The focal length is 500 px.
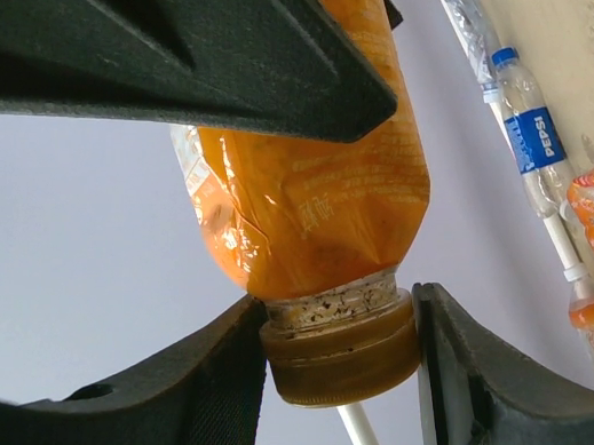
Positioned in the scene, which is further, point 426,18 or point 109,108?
point 426,18

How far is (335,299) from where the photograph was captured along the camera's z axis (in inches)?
4.52

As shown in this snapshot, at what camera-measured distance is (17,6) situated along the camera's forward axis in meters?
0.087

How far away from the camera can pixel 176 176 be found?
806mm

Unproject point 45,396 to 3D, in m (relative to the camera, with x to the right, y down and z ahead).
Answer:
(-0.376, 0.263, 0.824)

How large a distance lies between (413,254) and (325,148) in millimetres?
668

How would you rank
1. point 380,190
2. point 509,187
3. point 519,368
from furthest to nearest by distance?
point 509,187, point 380,190, point 519,368

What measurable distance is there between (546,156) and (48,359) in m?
0.790

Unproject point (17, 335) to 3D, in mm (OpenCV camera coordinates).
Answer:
(-422, 173, 837)

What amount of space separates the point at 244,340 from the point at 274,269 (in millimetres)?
17

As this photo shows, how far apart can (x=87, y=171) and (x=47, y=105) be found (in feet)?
2.572

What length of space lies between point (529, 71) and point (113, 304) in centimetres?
69.5

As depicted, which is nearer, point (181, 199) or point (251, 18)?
point (251, 18)

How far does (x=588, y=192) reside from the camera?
0.491 meters

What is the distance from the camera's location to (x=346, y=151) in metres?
0.111

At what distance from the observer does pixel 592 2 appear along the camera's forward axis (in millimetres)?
424

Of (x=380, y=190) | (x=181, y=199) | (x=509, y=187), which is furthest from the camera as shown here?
(x=181, y=199)

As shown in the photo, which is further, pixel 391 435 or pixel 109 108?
pixel 391 435

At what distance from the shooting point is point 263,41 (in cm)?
8.6

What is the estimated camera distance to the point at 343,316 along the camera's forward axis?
0.379 ft

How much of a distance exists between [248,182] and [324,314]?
35 mm

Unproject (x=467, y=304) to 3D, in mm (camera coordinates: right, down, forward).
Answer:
(263, 128, 735)

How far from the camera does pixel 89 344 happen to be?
2.676 ft
